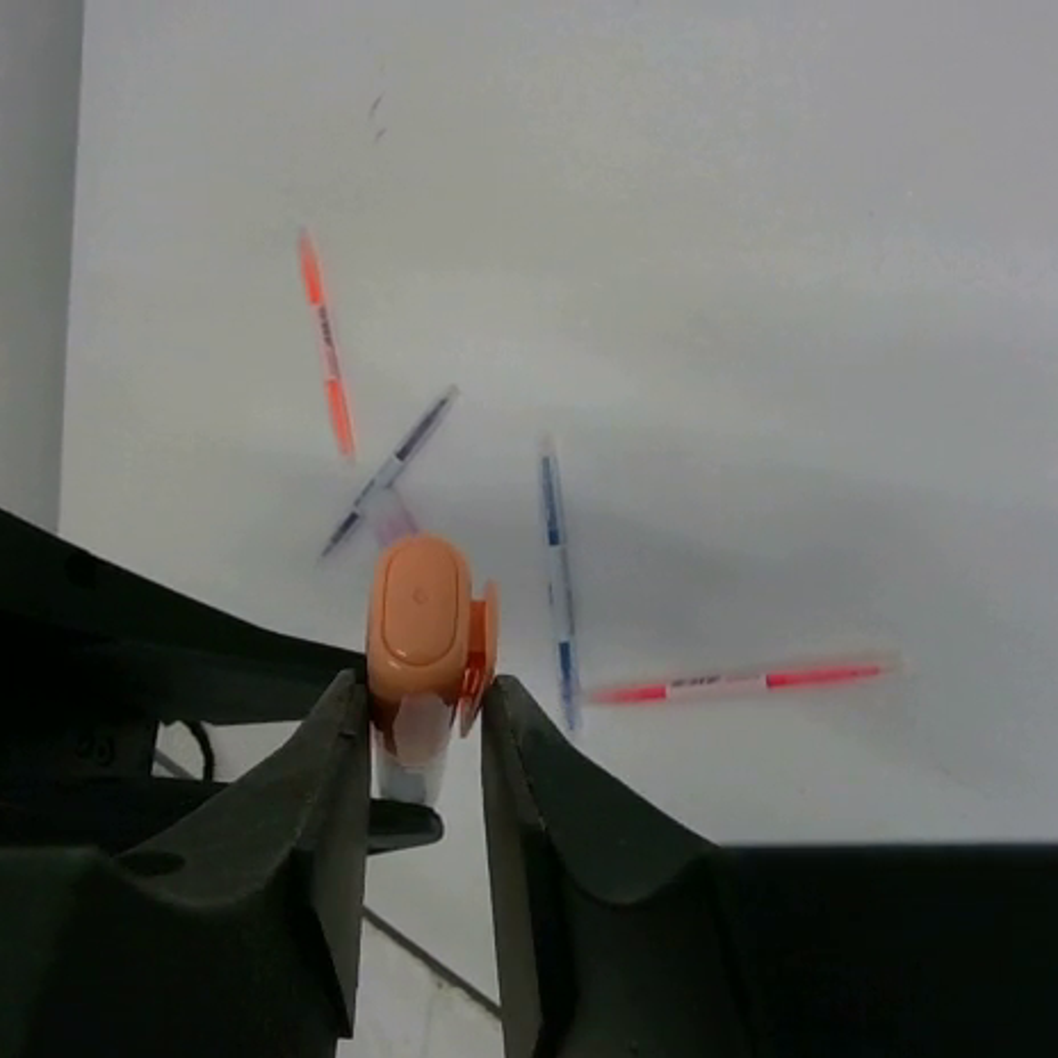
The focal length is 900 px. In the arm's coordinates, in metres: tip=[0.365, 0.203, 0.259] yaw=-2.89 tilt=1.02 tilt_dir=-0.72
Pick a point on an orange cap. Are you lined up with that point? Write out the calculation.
Orange cap: at (425, 614)
Where the gripper would land if lowered straight down: (901, 571)
Offset right in the image ~ 0.014 m (as if seen from straight overhead; perspective puts the point's pixel left of the landing spot)
Offset up in the image ~ 0.016 m (as if seen from straight overhead; perspective puts the point's pixel below the landing spot)
Image right, in the arm's axes = (cos(yaw), sin(yaw)) = (cos(-2.89), sin(-2.89)) = (-0.969, -0.249)
Image up, in the arm's axes = (-sin(yaw), cos(yaw)) = (0.249, -0.969)
Move = offset right * image right + offset up * image up = 0.014 * (-0.969, -0.249) + 0.016 * (0.249, -0.969) = (-0.010, -0.019) m
Target = tip + move = (0.365, 0.203) + (-0.010, -0.019) = (0.355, 0.184) m
Distance to move = sqrt((-0.010)**2 + (-0.019)**2) = 0.021 m
Lined up (within 0.02 m)? 0.021 >= 0.02, so no
